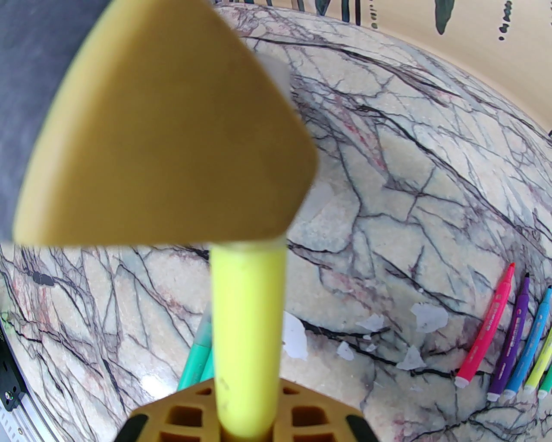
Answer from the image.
- camera depth of the point at x=399, y=355 (centimeters): 17.9
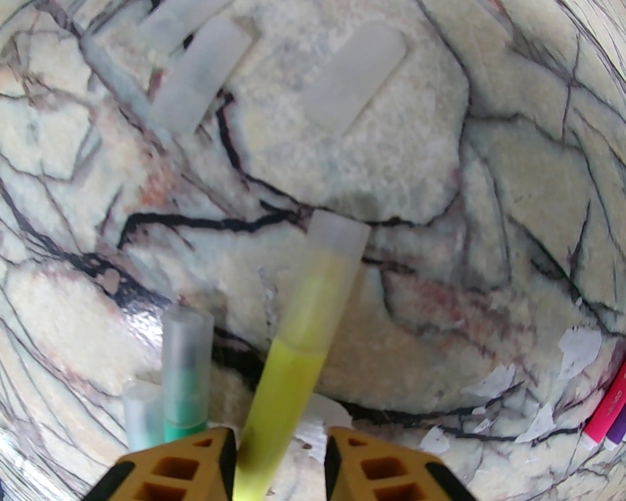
- camera depth of the point at x=136, y=293 (centimeters): 9.8
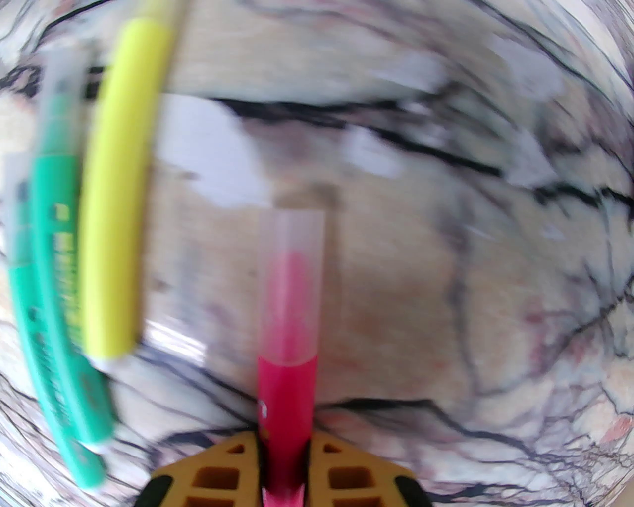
- camera depth of the point at x=155, y=359 (centimeters): 9.2
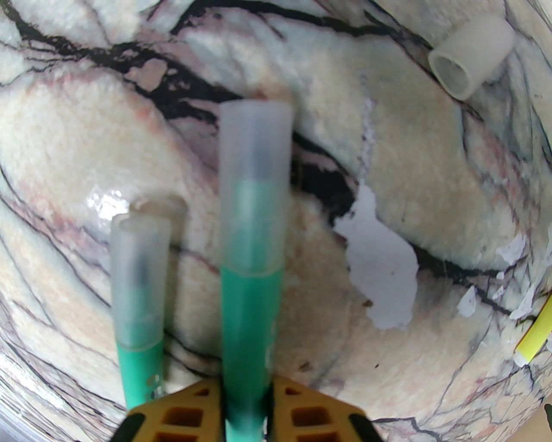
- camera depth of the point at x=186, y=268 (centimeters): 7.6
